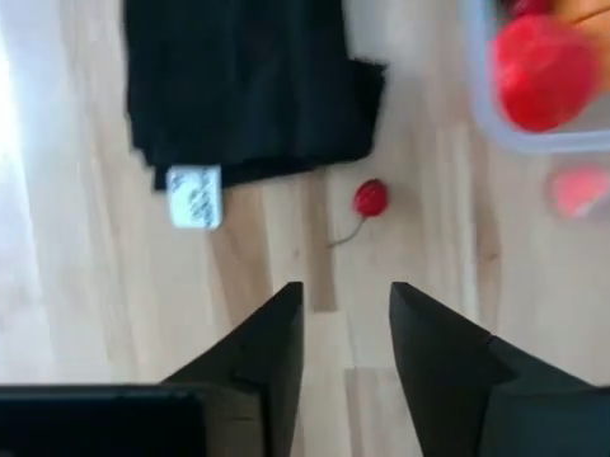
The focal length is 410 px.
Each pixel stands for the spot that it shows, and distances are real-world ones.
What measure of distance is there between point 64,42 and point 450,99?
0.854 ft

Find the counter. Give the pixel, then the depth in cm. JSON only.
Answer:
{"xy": [59, 316], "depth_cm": 30.5}

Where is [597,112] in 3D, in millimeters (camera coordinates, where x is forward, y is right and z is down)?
(229, 168, -67)

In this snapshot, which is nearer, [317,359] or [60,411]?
[60,411]

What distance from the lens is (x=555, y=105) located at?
0.621ft

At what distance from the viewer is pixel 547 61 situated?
18.2cm

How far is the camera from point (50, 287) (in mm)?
304

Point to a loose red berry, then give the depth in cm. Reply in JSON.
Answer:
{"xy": [371, 198], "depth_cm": 24.5}

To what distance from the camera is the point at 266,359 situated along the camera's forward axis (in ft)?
0.212

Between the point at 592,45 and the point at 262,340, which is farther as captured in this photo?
the point at 592,45

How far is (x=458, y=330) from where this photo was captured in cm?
7.6

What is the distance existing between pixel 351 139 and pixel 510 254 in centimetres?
11.9

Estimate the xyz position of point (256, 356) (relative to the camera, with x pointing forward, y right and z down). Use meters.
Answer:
(0.066, -0.008, 0.021)

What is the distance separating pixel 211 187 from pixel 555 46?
20.5 cm

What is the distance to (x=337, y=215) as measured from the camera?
26.2 centimetres

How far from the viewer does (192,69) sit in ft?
0.870

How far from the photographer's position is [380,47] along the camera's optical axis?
0.820 feet

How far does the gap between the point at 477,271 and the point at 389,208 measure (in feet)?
0.216

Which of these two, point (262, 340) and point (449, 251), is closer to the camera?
point (262, 340)
